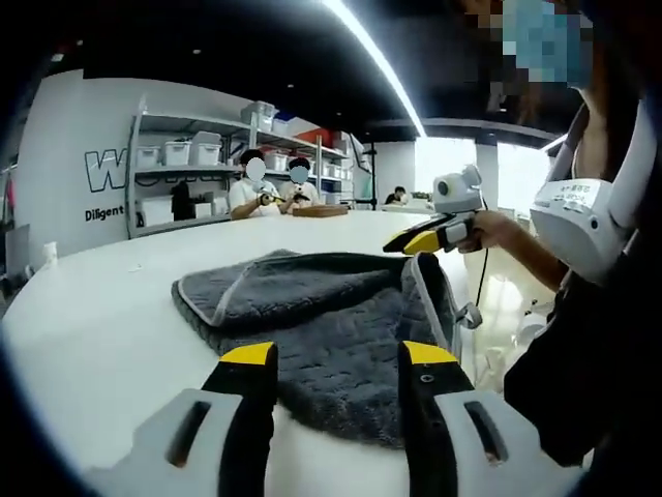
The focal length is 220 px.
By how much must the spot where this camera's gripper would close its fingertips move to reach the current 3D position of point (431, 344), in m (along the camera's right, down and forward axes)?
(0.073, 0.019, 0.012)

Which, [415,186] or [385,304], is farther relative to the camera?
[415,186]

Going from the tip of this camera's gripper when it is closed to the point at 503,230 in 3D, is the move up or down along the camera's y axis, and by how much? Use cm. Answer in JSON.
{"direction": "up", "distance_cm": 7.9}

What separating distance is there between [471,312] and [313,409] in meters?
0.15

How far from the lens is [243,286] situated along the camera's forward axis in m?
0.23

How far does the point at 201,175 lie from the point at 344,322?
3.14 m

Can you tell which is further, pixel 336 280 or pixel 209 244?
pixel 209 244

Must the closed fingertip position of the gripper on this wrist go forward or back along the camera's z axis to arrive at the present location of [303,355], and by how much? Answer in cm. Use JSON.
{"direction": "forward", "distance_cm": 3.1}

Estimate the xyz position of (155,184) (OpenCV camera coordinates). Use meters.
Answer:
(-2.219, -0.779, 1.958)

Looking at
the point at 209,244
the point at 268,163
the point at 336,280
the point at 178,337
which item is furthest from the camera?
the point at 268,163

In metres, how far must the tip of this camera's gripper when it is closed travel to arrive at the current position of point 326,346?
0.05

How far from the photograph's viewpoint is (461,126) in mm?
4391

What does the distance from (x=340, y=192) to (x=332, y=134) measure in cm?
154.6

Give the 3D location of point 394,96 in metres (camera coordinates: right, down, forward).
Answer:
(1.217, -3.071, 3.583)

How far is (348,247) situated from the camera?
0.55m

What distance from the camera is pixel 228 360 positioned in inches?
3.23

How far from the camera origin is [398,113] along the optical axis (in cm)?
442.0

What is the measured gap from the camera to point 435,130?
4.91 m

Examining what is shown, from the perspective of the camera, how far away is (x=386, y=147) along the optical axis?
603.0cm

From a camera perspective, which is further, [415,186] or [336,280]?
[415,186]

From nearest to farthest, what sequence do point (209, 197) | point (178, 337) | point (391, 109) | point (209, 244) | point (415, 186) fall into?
point (178, 337) → point (209, 244) → point (209, 197) → point (391, 109) → point (415, 186)

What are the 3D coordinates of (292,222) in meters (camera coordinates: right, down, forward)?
(-0.218, -0.131, 1.104)

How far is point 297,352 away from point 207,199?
116.73 inches

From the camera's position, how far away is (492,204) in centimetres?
458.6

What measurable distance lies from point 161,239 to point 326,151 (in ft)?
13.24

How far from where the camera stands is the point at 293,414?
109 millimetres

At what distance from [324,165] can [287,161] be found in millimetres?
1214
